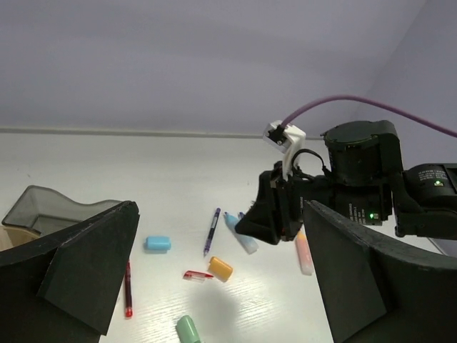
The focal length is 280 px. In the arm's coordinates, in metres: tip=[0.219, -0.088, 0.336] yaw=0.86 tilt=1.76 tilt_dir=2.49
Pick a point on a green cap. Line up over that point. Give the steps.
Green cap: pixel (189, 331)
Where the gripper would land: below the image
Gap right in the image ≈ 0.036 m
Gap up in the image ≈ 0.059 m
Image right, in the arm's axes = (cos(yaw), sin(yaw)) = (cos(0.86), sin(0.86)) = (0.652, 0.758)
Image up, in the arm's axes = (-sin(yaw), cos(yaw)) = (-0.758, 0.652)
Move = gap right × image right + gap up × image up = 0.036 × (0.652, 0.758) + 0.059 × (-0.758, 0.652) = (-0.021, 0.066) m
Goal = tip + move = (0.219, -0.088) + (-0.021, 0.066) = (0.198, -0.022) m
Distance to move = √((-0.021)² + 0.066²) = 0.069 m
Lined up already (within 0.02 m)? 0.069 ≥ 0.02, so no
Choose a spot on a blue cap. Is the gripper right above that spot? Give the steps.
Blue cap: pixel (158, 244)
Where the gripper would land: below the image
Gap right in the image ≈ -0.035 m
Gap up in the image ≈ 0.192 m
Image right, in the arm's axes = (cos(yaw), sin(yaw)) = (cos(0.86), sin(0.86)) = (0.652, 0.758)
Image up, in the arm's axes = (-sin(yaw), cos(yaw)) = (-0.758, 0.652)
Move = gap right × image right + gap up × image up = -0.035 × (0.652, 0.758) + 0.192 × (-0.758, 0.652) = (-0.168, 0.099) m
Goal = tip + move = (0.219, -0.088) + (-0.168, 0.099) = (0.051, 0.011) m
Distance to move = √((-0.168)² + 0.099²) = 0.195 m
Lined up (within 0.02 m)? 0.195 ≥ 0.02, so no
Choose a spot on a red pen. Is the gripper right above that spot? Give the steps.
Red pen: pixel (127, 288)
Where the gripper would land: below the image
Gap right in the image ≈ -0.065 m
Gap up in the image ≈ 0.112 m
Image right, in the arm's axes = (cos(yaw), sin(yaw)) = (cos(0.86), sin(0.86)) = (0.652, 0.758)
Image up, in the arm's axes = (-sin(yaw), cos(yaw)) = (-0.758, 0.652)
Move = gap right × image right + gap up × image up = -0.065 × (0.652, 0.758) + 0.112 × (-0.758, 0.652) = (-0.127, 0.024) m
Goal = tip + move = (0.219, -0.088) + (-0.127, 0.024) = (0.092, -0.064) m
Distance to move = √((-0.127)² + 0.024²) = 0.129 m
Lined up (within 0.02 m)? 0.129 ≥ 0.02, so no
